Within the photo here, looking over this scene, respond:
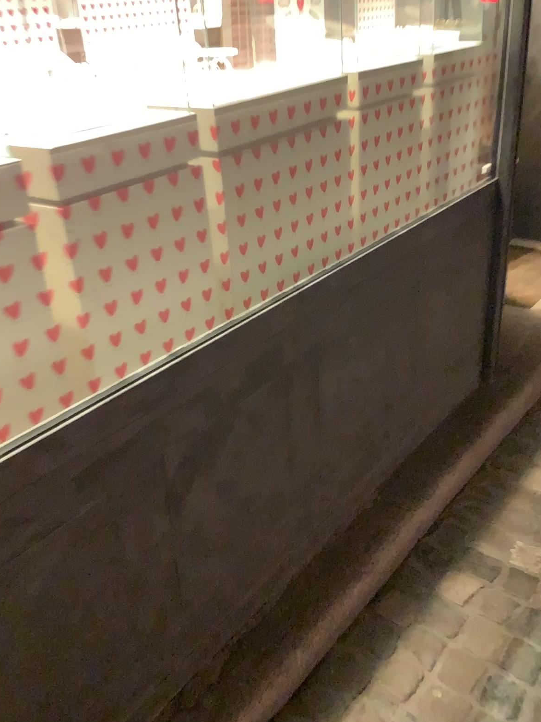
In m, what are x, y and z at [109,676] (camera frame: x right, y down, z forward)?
(-0.28, 0.55, 1.31)

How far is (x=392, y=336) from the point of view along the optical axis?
6.15 ft

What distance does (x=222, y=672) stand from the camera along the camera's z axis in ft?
5.00

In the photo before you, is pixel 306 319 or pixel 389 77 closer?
pixel 306 319

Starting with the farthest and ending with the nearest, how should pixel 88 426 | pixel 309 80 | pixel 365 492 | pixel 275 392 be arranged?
pixel 365 492 > pixel 309 80 > pixel 275 392 > pixel 88 426

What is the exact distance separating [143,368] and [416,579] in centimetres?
99

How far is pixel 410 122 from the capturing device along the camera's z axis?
211cm

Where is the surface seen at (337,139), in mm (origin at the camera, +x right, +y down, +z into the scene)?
(169, -560, 1834)

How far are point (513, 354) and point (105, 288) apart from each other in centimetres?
173

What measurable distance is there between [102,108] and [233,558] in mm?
942

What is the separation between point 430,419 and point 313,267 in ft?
2.32

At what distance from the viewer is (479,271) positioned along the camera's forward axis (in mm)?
2231

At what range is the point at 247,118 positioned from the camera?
155cm

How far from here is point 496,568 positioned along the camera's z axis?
1864mm

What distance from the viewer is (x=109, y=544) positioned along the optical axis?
4.01 ft

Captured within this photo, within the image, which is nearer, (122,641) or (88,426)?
(88,426)

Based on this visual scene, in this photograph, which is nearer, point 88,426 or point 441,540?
point 88,426

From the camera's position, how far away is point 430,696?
1.55m

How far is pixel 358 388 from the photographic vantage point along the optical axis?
5.88 feet

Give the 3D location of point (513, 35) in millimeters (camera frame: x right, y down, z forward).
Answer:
(669, -894, 1975)

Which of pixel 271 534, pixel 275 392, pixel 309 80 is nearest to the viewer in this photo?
pixel 275 392

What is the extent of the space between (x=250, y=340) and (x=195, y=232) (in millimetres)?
268

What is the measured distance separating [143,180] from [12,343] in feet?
1.27
